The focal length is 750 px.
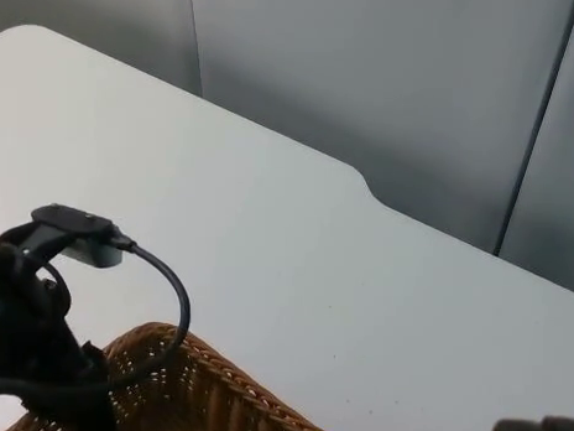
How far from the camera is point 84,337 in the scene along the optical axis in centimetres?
62.8

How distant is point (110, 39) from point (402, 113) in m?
0.419

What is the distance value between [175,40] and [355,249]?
0.343 meters

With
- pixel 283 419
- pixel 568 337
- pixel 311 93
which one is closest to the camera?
pixel 283 419

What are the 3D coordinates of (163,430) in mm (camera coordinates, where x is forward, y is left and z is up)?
(552, 92, -161)

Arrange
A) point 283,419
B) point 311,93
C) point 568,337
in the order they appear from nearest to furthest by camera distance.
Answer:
1. point 283,419
2. point 568,337
3. point 311,93

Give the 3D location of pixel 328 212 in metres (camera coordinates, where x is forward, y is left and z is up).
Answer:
(0.742, -0.041, 0.003)

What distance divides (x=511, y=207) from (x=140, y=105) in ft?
1.372

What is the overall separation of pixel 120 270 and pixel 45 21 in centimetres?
48.9

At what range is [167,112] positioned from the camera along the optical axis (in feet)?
2.793

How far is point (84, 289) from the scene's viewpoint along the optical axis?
66.5 cm

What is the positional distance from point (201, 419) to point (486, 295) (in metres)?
0.278

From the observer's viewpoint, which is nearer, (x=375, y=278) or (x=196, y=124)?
(x=375, y=278)

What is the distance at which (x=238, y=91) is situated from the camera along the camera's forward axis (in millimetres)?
858

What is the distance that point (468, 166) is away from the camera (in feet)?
2.326

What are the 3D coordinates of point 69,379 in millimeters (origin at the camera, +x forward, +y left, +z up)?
(468, 138, -104)

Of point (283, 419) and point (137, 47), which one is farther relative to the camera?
point (137, 47)

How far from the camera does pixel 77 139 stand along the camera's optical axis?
814 millimetres

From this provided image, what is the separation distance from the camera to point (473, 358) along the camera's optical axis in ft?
2.039

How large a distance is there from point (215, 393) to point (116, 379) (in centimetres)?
7.6

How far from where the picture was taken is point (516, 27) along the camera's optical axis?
0.596 meters

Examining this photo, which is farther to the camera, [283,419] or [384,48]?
[384,48]

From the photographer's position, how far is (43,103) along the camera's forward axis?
0.858 m
